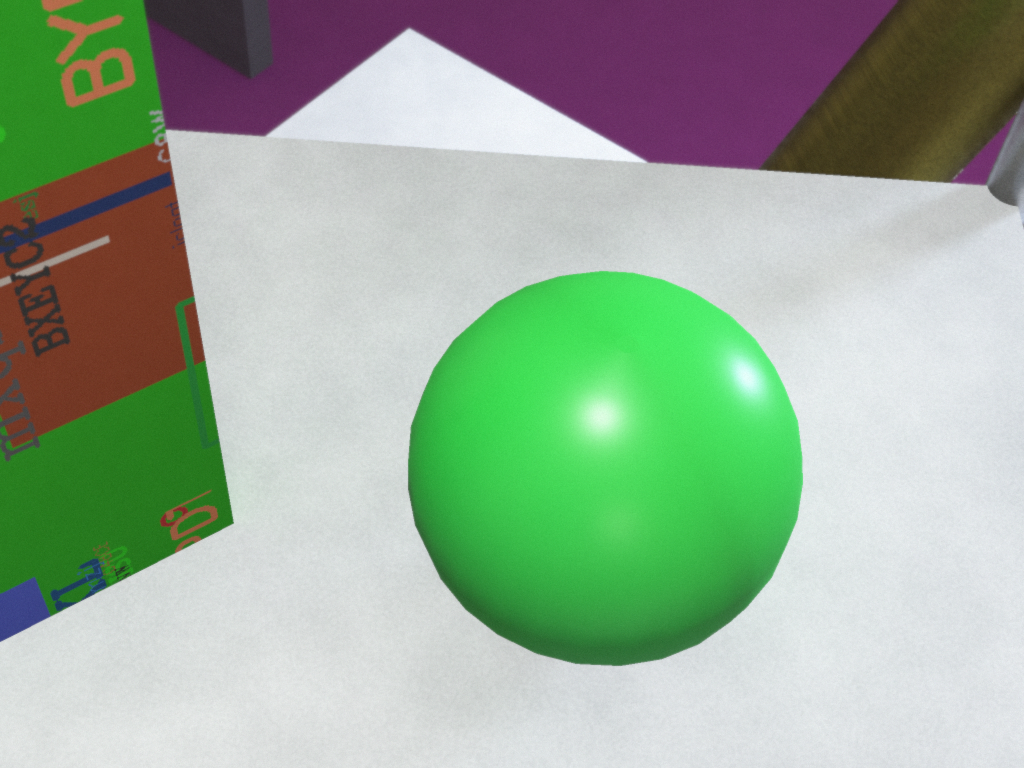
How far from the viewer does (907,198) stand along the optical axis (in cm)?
36.9

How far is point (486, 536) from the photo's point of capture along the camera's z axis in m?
0.24

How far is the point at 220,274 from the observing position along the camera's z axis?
34.0cm

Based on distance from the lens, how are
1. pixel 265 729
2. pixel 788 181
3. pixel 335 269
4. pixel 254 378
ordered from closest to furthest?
pixel 265 729, pixel 254 378, pixel 335 269, pixel 788 181

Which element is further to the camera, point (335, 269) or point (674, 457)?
point (335, 269)

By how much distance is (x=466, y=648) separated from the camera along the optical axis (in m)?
0.29

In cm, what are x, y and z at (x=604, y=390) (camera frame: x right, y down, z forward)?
(1.5, 0.1, 23.6)

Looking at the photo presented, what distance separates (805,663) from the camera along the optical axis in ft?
0.94

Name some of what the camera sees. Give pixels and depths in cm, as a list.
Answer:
- ball (605, 468): 23.3 cm

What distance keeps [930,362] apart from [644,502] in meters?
0.13

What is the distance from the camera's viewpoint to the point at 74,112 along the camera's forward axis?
20.0 centimetres

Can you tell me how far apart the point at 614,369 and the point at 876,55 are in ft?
0.88

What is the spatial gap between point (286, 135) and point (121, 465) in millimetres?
587

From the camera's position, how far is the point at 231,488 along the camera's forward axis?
305 millimetres

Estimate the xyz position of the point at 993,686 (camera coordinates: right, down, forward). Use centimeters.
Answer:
(9.5, 6.0, 28.8)

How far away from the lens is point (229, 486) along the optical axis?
1.001 feet

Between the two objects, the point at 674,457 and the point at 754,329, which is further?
the point at 754,329

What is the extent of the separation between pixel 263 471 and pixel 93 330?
8.1cm
